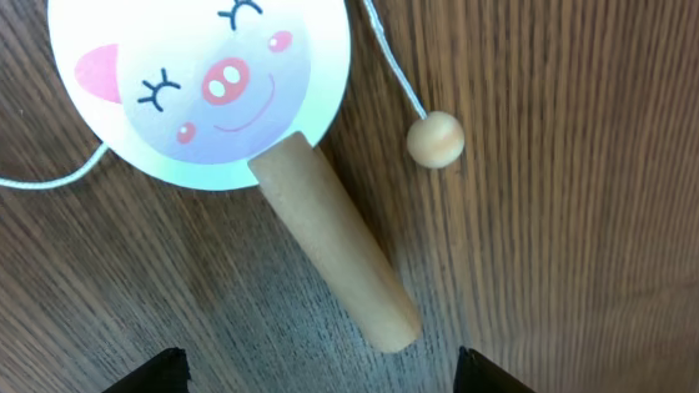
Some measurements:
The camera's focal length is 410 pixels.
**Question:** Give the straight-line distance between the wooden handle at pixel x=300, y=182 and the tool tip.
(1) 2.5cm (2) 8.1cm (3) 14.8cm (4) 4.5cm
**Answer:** (4) 4.5cm

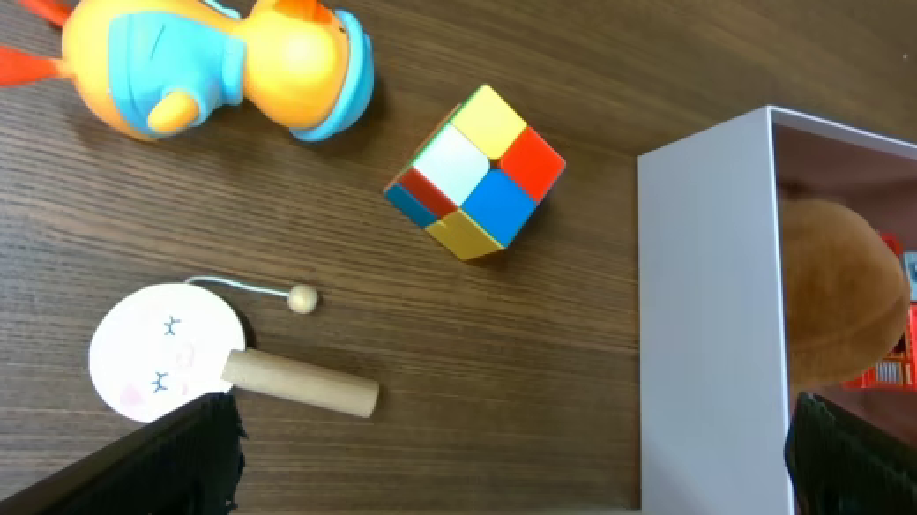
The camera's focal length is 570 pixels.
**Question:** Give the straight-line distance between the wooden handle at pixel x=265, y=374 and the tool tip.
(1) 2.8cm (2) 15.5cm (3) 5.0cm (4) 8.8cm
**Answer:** (2) 15.5cm

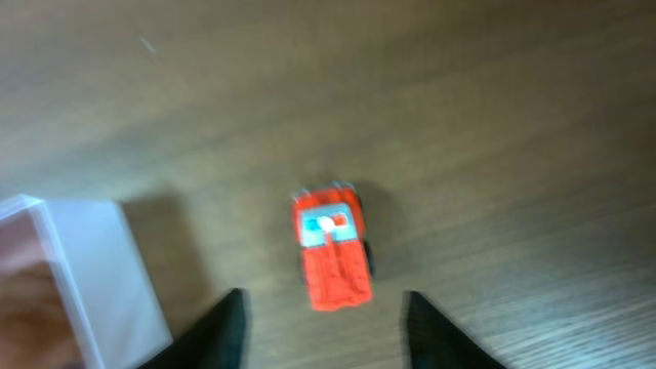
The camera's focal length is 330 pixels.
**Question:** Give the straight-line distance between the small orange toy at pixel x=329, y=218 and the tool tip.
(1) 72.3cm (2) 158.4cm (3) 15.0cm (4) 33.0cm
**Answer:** (3) 15.0cm

